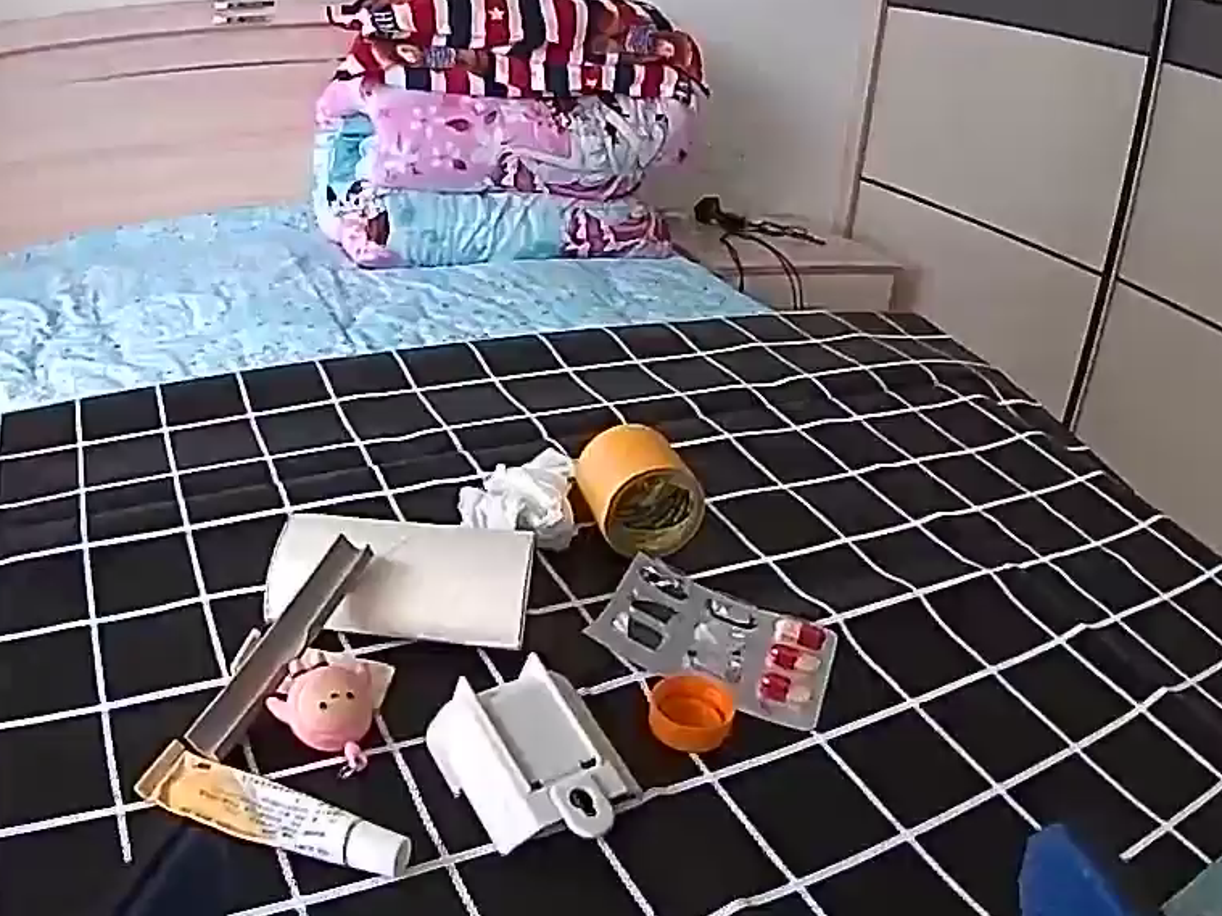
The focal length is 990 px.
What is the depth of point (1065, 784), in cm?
34.3
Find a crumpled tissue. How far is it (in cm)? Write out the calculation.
Pixel: (520, 493)
Edge pixels: (457, 503), (568, 497)
Size in pixels = sqrt((568 - 457)^2 + (503 - 497)^2) = 111 px
Actual size ≈ 4.7 cm
Depth = focal length * actual size / size in pixels = 990 * 4.7 / 111 = 41.9 cm
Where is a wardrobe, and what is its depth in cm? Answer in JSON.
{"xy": [1217, 15], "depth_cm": 144.7}
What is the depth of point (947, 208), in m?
2.201
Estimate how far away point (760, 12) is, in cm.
209.6
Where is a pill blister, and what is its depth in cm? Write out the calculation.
Pixel: (714, 638)
Edge pixels: (607, 601), (827, 685)
Size in pixels = sqrt((827 - 607)^2 + (685 - 601)^2) = 235 px
Actual size ≈ 9.2 cm
Depth = focal length * actual size / size in pixels = 990 * 9.2 / 235 = 38.8 cm
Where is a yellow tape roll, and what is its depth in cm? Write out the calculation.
Pixel: (641, 485)
Edge pixels: (596, 435), (681, 548)
Size in pixels = sqrt((681 - 596)^2 + (548 - 435)^2) = 141 px
Actual size ≈ 6.3 cm
Depth = focal length * actual size / size in pixels = 990 * 6.3 / 141 = 44.2 cm
